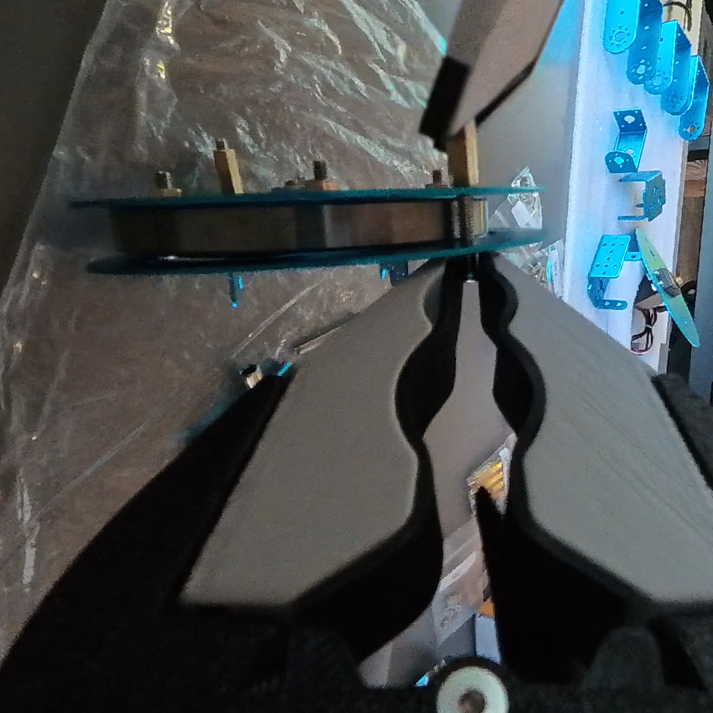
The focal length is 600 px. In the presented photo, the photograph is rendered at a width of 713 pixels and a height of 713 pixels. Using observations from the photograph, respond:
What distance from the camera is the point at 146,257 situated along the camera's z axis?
0.466 ft

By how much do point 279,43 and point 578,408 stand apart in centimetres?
19.5

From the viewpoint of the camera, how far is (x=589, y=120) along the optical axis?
1.365 ft

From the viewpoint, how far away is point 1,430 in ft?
0.591

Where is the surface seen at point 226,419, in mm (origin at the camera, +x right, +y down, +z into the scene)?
(-17, 9, 93)

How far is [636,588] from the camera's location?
61 mm

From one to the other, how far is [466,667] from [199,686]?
2.5cm

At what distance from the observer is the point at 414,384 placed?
0.099 m

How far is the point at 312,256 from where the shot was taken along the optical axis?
0.417ft

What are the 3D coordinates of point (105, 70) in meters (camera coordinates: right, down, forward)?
(-0.069, -0.082, 0.185)

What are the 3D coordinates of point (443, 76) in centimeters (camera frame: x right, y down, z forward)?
(1.7, -5.3, 10.9)

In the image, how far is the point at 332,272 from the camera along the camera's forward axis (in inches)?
10.02

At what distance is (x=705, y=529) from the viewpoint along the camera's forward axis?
6.5 cm

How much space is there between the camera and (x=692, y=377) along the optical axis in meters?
1.204
